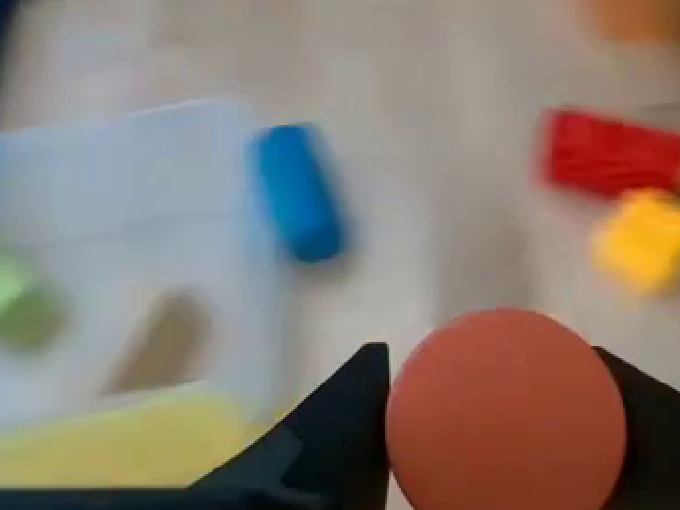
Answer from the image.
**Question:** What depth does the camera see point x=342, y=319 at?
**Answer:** approx. 11.2 inches

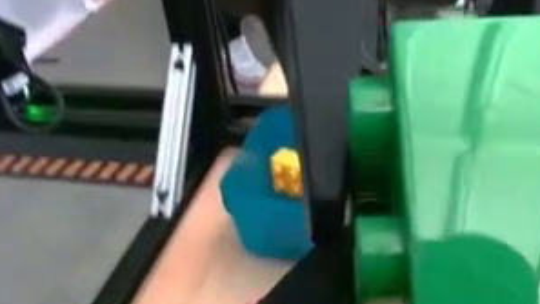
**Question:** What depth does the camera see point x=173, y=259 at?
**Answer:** approx. 18.9 inches

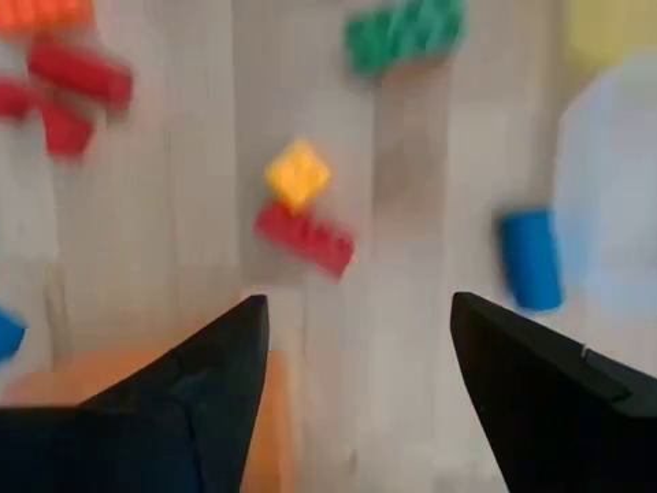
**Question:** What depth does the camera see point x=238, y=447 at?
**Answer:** approx. 3.2 inches

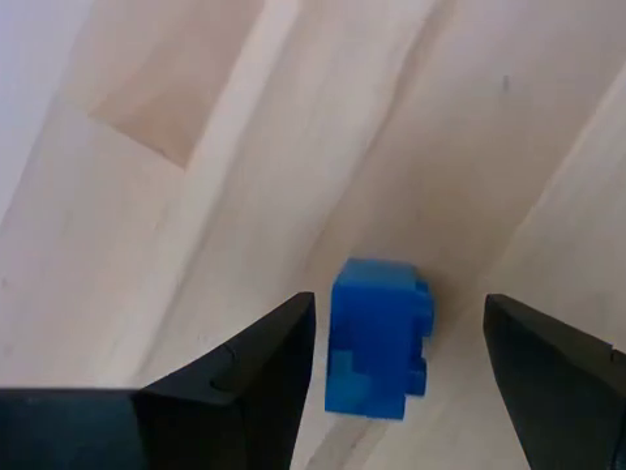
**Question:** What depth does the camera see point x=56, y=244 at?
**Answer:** approx. 5.8 inches

